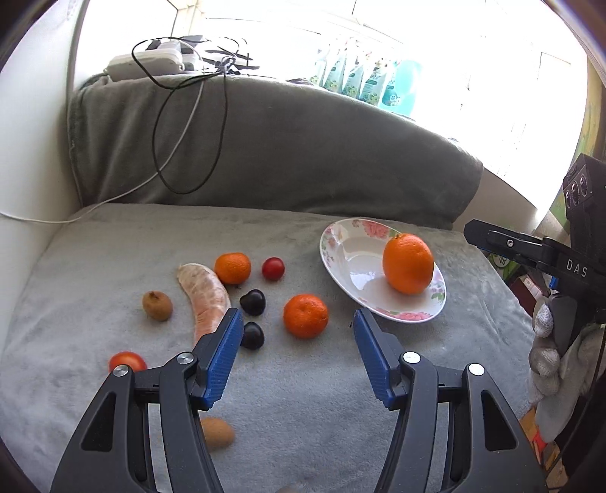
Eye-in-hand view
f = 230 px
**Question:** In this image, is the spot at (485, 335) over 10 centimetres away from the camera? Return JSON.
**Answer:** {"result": true}

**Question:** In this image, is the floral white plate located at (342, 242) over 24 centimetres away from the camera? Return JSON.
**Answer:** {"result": true}

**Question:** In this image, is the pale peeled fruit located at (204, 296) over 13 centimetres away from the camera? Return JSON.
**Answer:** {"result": true}

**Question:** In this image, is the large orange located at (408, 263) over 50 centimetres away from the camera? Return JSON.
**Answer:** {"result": false}

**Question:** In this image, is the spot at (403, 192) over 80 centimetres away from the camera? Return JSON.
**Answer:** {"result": false}

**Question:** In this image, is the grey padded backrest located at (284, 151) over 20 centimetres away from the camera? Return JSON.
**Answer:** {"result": true}

